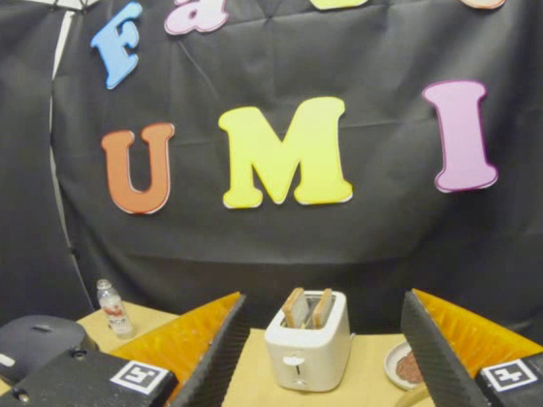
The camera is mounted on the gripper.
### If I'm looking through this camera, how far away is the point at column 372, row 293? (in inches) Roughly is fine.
About 32 inches from the camera.

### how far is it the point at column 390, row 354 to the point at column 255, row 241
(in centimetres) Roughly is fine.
~50 centimetres

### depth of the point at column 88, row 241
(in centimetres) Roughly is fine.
It's roughly 107 centimetres from the lens.

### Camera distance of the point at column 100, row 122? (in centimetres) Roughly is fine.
98 centimetres, roughly.

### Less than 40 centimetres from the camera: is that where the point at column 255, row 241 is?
No.

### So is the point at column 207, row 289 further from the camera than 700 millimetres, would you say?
Yes.

